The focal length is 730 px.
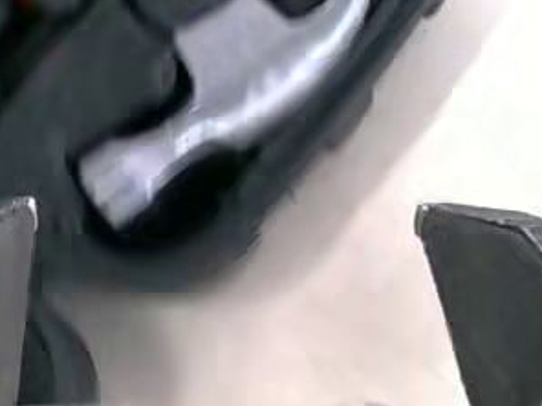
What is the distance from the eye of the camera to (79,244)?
0.558 feet

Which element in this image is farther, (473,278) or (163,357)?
(163,357)

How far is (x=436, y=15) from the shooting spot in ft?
0.61

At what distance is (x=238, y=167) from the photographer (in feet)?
0.57

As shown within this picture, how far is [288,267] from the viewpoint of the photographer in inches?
6.85

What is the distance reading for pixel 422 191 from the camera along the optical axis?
0.18 m

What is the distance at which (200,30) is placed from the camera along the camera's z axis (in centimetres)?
18.1

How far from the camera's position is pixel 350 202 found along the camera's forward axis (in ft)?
0.58

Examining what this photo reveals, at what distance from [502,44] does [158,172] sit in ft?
0.29

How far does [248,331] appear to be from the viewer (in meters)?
0.17

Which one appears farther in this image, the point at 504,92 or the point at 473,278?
the point at 504,92

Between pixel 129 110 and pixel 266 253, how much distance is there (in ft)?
0.16

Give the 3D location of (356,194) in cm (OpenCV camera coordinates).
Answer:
(2.0, -0.2, 17.8)

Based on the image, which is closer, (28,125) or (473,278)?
(473,278)

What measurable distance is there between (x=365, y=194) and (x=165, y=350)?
60 millimetres

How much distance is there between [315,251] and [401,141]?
0.03m

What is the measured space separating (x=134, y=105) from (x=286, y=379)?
0.07m

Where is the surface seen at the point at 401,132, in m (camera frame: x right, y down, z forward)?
(0.031, -0.017, 0.181)

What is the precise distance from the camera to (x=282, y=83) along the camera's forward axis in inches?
6.84

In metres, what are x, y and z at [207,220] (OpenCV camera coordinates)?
(-0.015, 0.004, 0.170)
